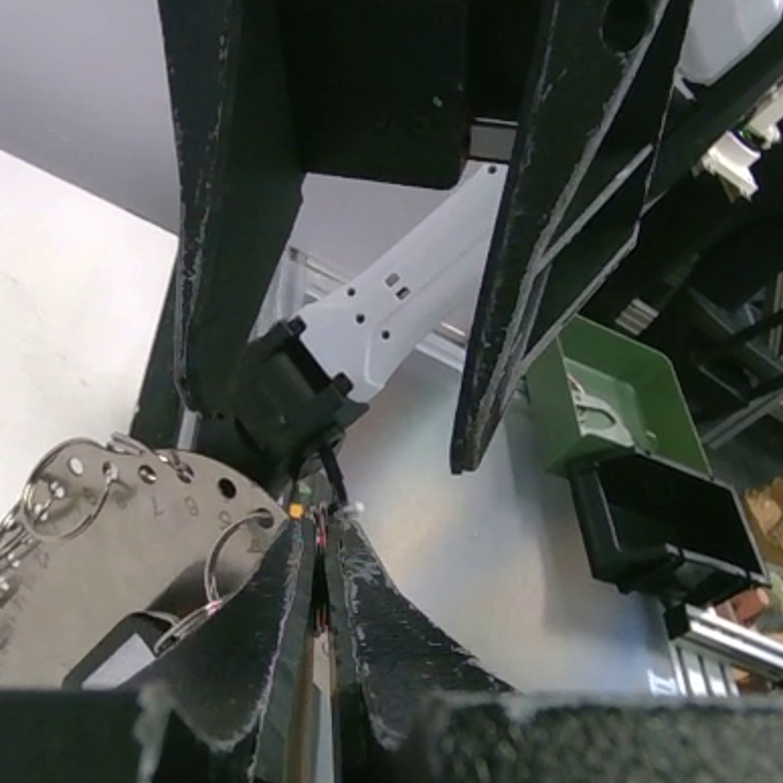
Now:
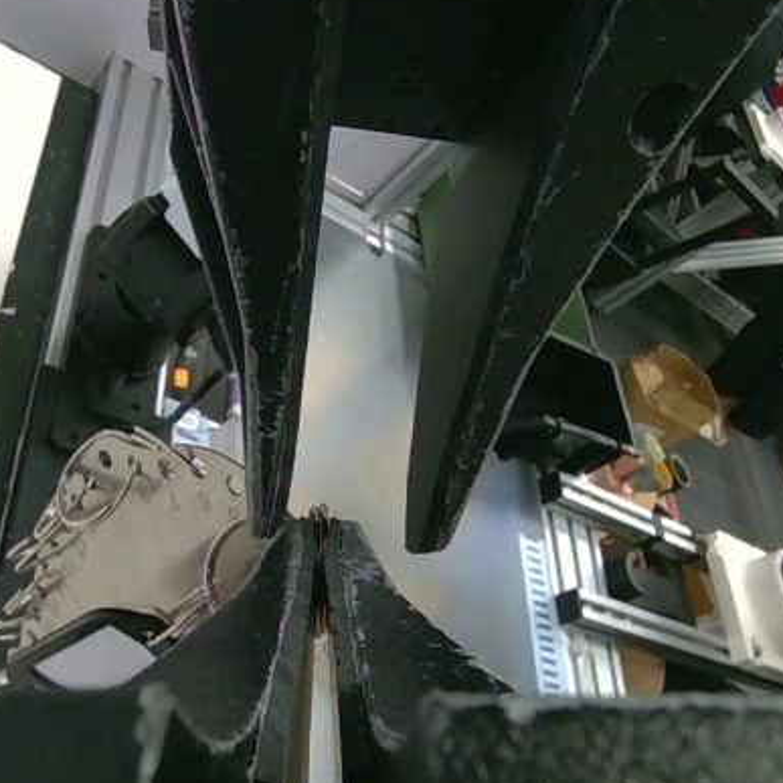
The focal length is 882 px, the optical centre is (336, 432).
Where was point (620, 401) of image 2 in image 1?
[743, 527]
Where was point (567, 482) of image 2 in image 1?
[694, 615]
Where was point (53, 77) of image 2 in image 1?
[174, 239]
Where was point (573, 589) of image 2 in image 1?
hidden
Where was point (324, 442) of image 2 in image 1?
[439, 574]
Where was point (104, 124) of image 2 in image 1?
hidden
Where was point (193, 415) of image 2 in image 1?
hidden
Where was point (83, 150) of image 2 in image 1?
hidden
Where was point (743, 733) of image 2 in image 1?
on the gripper
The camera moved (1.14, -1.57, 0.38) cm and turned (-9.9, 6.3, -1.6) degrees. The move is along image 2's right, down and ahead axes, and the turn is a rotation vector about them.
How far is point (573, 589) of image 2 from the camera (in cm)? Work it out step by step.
Match in image 1: hidden, so can't triangulate
Depth ≈ 80.9 cm
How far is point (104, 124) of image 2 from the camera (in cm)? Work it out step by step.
Match in image 1: hidden, so can't triangulate
Depth ≈ 72.2 cm
